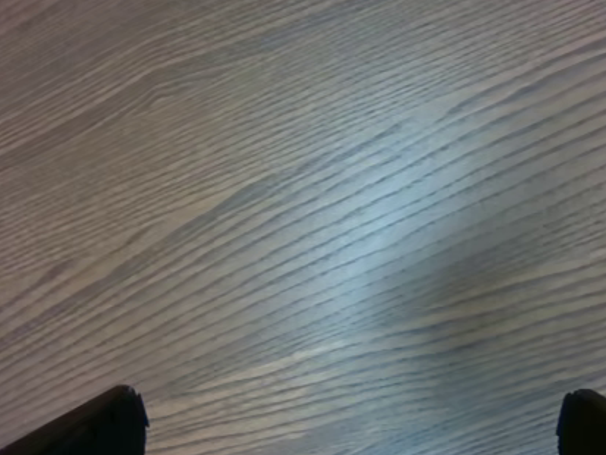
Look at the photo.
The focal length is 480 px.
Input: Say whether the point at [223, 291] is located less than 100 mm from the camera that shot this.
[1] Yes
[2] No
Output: 2
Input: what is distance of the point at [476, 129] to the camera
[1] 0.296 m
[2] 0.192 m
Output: 1
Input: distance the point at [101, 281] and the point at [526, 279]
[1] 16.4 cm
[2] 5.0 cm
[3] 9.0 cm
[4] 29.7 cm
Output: 4
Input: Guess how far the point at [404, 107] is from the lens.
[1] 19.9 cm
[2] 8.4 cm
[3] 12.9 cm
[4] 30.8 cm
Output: 4
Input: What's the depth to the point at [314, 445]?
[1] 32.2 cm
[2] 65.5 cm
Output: 1
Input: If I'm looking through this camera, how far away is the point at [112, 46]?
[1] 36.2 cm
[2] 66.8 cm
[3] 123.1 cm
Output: 1
